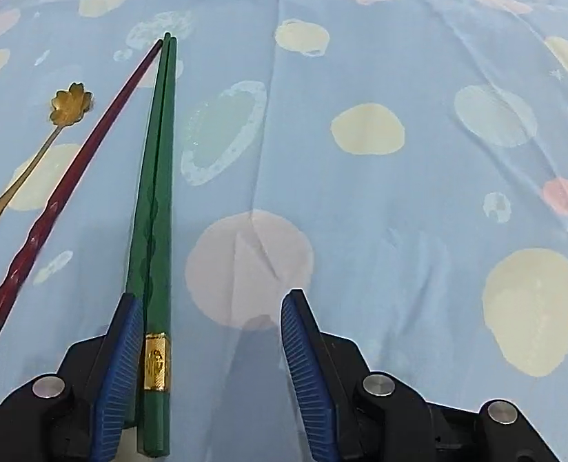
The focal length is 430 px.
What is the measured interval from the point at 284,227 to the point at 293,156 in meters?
0.037

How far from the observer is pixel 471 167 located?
0.170m

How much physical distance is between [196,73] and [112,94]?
49 millimetres

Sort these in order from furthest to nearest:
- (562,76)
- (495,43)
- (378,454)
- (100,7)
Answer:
(100,7), (495,43), (562,76), (378,454)

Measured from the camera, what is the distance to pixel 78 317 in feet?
0.457

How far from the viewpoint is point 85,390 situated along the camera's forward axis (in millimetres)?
75

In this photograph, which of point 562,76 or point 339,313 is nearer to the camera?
point 339,313

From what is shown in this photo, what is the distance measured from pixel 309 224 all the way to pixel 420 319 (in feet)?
0.177

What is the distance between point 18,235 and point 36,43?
0.669 ft

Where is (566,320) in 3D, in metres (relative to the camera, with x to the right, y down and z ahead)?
(0.103, 0.033, 0.127)

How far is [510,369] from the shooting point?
12.0 centimetres

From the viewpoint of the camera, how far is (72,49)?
0.257 m

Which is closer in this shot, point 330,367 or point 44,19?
point 330,367

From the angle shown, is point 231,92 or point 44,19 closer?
point 231,92

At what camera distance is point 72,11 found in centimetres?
29.3

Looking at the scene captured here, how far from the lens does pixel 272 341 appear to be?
0.437ft

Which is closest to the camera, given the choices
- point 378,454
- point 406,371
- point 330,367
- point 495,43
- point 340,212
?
point 378,454

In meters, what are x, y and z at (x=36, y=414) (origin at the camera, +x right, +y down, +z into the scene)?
(-0.043, 0.035, 0.063)

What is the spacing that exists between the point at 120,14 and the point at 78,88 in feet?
0.359

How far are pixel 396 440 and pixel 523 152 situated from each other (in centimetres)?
15.6

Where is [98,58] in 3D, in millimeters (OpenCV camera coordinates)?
(-119, -113, 245)

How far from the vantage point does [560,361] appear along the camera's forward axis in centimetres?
11.9

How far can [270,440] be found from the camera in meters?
0.114
